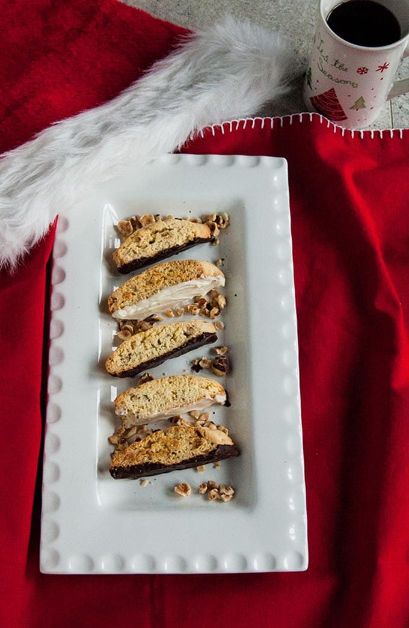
[request] Is the biscotti slice located at (172, 451) small enough across to fit a 5 centimetres opening?
[reply] yes
[request] how far is it the biscotti slice located at (172, 451) to the white rectangular platter located at (254, 387)
[reply] A string stretched from the biscotti slice located at (172, 451) to the white rectangular platter located at (254, 387) would measure 7.9 centimetres.
[request] Before I do anything, I need to know how wide the white rectangular platter is.
[reply] Measured across, the white rectangular platter comes to 19.1 centimetres.
[request] how long is the thing, the white rectangular platter
[reply] In real life, the white rectangular platter is about 31.9 centimetres long.
[request] Guess the length of the biscotti slice located at (172, 451).
[reply] Tip to tip, the biscotti slice located at (172, 451) measures about 9.3 centimetres.
